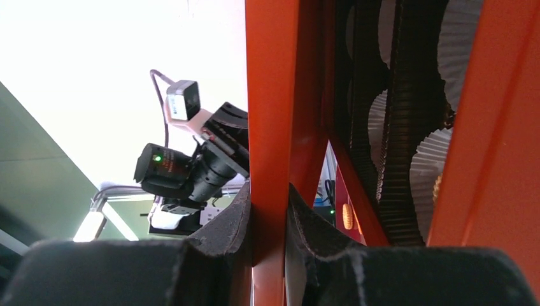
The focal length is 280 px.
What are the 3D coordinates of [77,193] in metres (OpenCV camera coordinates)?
(-1.059, 0.219, 1.476)

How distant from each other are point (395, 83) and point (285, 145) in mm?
144

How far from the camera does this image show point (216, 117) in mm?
337

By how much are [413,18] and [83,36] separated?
788mm

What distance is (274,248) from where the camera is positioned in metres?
0.11

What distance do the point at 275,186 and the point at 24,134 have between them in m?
1.54

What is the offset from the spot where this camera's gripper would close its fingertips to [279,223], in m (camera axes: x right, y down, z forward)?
(0.004, 0.011, -0.041)

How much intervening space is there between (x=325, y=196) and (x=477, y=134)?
25.07 inches

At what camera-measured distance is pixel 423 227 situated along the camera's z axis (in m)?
0.21

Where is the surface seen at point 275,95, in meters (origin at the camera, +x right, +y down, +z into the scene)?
(0.001, -0.018, 0.088)

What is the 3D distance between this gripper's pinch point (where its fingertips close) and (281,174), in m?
0.05

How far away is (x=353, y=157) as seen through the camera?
0.32 meters

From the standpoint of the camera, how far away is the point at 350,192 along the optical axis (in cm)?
26.3

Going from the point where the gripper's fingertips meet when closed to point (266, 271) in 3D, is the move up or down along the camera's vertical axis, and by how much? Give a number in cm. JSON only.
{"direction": "down", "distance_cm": 3.4}

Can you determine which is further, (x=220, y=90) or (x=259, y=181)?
(x=220, y=90)

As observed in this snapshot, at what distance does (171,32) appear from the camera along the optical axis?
0.67m

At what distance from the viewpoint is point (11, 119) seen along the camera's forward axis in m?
1.14

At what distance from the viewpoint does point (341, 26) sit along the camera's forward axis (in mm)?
367

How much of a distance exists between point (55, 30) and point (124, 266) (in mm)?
890

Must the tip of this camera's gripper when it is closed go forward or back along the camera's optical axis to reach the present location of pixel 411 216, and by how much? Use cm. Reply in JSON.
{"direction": "forward", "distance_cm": 7.2}

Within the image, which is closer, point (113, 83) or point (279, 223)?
point (279, 223)

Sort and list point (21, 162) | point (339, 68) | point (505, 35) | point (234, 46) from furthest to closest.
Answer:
point (21, 162)
point (234, 46)
point (339, 68)
point (505, 35)

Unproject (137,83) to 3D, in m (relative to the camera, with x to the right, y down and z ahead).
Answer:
(-0.385, -0.197, 0.779)

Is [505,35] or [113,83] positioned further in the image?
[113,83]

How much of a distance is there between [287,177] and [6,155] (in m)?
1.72

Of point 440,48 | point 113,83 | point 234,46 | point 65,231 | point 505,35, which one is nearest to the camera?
point 505,35

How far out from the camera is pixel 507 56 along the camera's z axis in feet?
0.27
